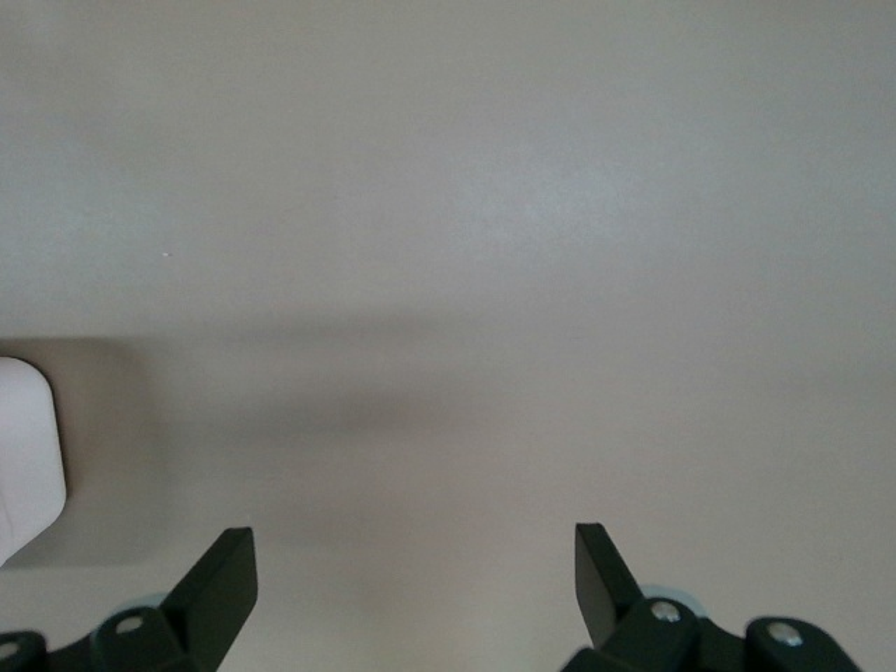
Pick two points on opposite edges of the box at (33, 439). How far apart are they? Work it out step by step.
True size ~ 17.4 cm
Edges: (33, 366), (33, 539)
Size in the image = 539 - 366 = 173 px
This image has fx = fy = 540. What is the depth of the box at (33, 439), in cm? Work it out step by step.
Depth = focal length * true size / size in the image = 540 * 17.4 / 173 = 54.3 cm
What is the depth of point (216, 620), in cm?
12.6
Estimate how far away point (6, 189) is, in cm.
54.2
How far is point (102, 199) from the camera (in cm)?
54.3
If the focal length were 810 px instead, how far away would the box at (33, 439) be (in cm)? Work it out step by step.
Depth = focal length * true size / size in the image = 810 * 17.4 / 173 = 81.5 cm
